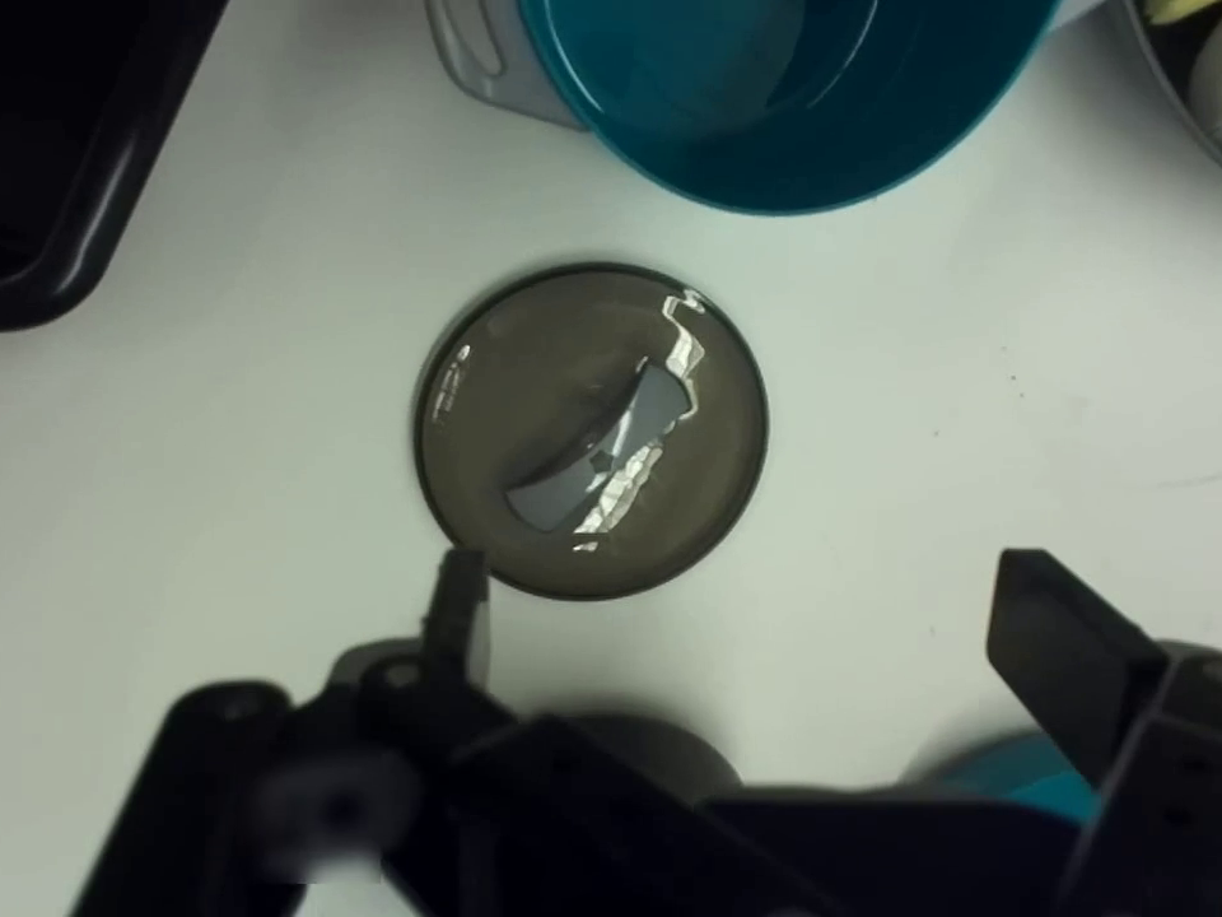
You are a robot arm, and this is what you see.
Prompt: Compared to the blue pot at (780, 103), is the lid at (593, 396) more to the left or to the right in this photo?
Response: left

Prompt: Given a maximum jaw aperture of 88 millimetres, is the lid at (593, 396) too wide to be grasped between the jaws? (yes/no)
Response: yes

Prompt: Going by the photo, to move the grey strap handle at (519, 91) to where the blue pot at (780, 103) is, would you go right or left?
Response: right

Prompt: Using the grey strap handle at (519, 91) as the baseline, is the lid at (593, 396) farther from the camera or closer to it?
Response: farther

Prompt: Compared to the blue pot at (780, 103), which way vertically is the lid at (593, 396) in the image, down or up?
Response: down

